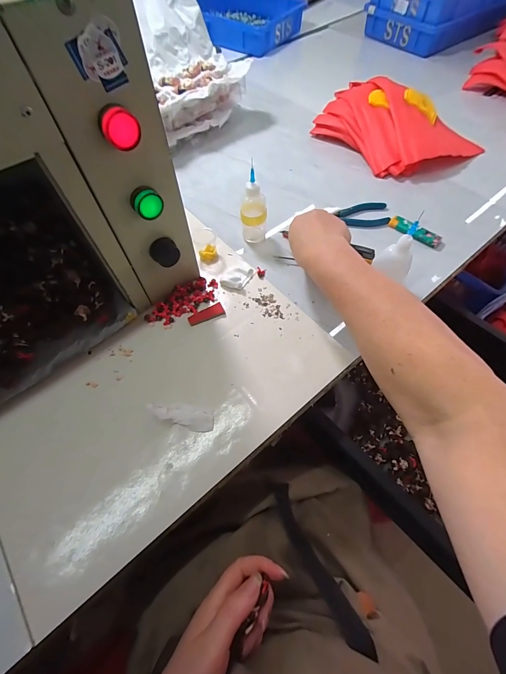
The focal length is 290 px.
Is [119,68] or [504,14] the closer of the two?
[119,68]

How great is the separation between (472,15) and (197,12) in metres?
0.712

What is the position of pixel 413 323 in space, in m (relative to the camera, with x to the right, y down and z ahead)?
(0.122, -0.010, 0.223)

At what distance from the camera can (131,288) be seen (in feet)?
1.192

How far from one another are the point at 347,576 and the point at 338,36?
1.262 m

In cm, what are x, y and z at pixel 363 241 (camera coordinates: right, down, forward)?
(17.9, -15.4, 47.4)

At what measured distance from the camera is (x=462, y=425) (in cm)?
17.9

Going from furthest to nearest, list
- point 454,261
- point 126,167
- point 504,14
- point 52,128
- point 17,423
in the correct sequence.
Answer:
point 504,14 → point 454,261 → point 17,423 → point 126,167 → point 52,128

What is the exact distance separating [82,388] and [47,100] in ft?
0.934

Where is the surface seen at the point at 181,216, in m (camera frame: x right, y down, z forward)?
(-0.082, -0.139, 0.337)

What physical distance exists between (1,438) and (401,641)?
487 millimetres

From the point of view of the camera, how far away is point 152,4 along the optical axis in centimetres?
53.6

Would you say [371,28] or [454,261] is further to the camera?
[371,28]

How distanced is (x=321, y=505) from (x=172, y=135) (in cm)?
69.4

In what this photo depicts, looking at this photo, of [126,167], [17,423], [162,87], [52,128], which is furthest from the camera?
[162,87]

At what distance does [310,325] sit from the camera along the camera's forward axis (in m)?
0.387

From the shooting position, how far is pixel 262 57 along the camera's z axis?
78.2cm

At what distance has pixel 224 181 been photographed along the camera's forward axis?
0.558 metres

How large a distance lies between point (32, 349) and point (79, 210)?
0.192 m

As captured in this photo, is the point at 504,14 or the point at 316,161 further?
the point at 504,14

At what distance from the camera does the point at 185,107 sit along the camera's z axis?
0.540 metres

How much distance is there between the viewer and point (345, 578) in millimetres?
366

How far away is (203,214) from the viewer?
50.4 cm
